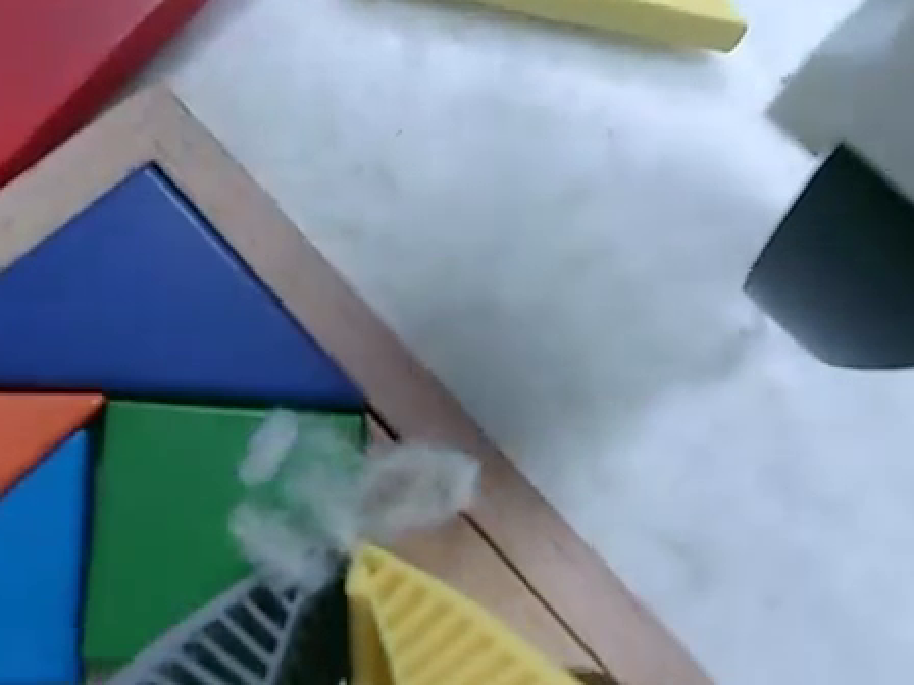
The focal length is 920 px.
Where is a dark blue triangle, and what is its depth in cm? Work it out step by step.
Position in the image: (129, 296)
Edges: (116, 394), (128, 178)
Span in pixels = √((128 − 116)² + (394 − 178)²) = 216 px
Physical span ≈ 3.2 cm
Distance from the camera = focal length × physical span / span in pixels = 920 × 3.2 / 216 = 13.6 cm
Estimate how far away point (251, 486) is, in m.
0.124
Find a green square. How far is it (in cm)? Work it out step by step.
Position in the image: (184, 522)
Edges: (93, 534), (237, 547)
Span in pixels = √((237 − 93)² + (547 − 534)²) = 145 px
Physical span ≈ 1.9 cm
Distance from the camera = focal length × physical span / span in pixels = 920 × 1.9 / 145 = 12.1 cm
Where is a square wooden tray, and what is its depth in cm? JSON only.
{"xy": [419, 388], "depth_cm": 13.4}
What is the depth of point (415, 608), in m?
0.110
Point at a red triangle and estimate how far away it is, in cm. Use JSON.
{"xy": [49, 13], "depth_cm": 14.1}
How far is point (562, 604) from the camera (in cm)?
13.0
